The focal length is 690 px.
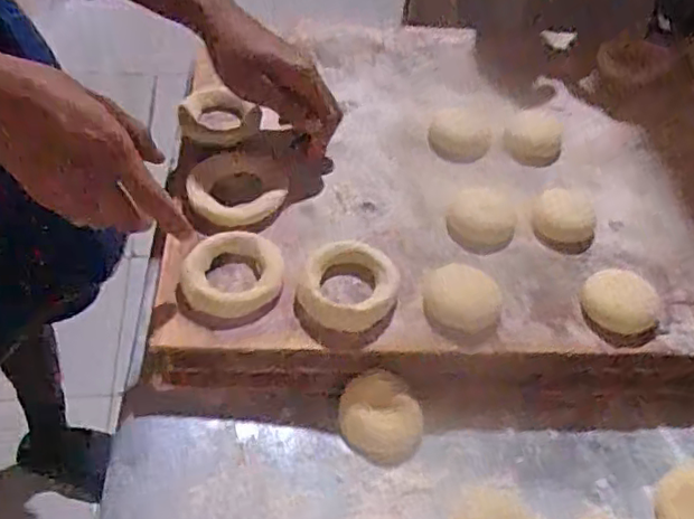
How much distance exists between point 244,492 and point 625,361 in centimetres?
29.0

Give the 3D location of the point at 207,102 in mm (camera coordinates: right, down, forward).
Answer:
(-128, -145, 637)

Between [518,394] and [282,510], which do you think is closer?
[282,510]

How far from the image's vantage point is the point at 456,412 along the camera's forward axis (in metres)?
0.51

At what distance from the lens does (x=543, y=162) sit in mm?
631

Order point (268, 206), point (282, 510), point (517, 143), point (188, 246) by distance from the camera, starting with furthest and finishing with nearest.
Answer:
point (517, 143), point (268, 206), point (188, 246), point (282, 510)

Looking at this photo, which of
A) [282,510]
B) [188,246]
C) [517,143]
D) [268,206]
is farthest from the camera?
[517,143]

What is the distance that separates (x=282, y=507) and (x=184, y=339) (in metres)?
0.13

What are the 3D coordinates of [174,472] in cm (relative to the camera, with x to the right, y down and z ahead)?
(-11.5, 14.1, 45.9)

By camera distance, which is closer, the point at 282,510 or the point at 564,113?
the point at 282,510

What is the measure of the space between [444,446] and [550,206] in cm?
22.1

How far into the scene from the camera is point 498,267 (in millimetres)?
547

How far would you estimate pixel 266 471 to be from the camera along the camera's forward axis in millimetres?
472

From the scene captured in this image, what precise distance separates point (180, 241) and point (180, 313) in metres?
0.05

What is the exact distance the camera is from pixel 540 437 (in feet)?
1.65

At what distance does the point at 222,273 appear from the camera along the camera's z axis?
51.3 cm

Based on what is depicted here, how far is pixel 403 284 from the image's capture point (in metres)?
0.52

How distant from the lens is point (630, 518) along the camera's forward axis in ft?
1.53

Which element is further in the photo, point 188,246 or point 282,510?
point 188,246

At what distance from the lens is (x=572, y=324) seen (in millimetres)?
518

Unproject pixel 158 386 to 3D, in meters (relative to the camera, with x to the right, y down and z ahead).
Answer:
(-0.133, 0.089, 0.486)

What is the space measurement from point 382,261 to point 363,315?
49 mm

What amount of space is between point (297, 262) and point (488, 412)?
0.593 ft
